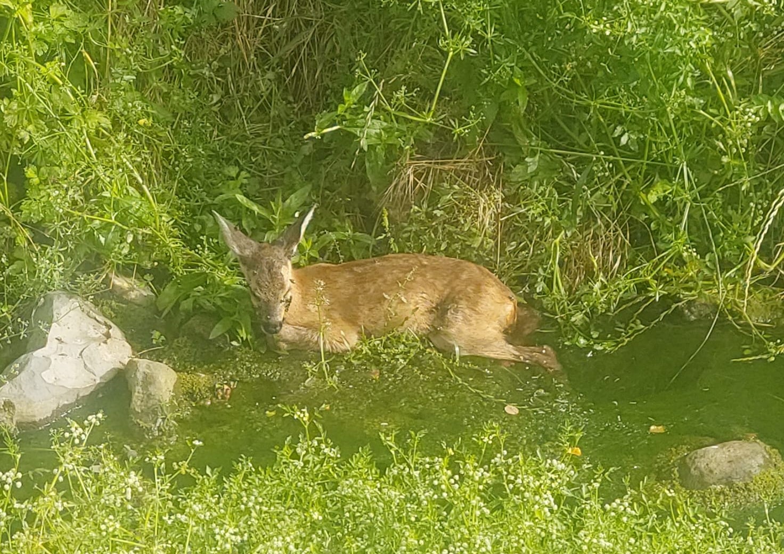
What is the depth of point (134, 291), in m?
5.430
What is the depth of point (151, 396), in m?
4.707
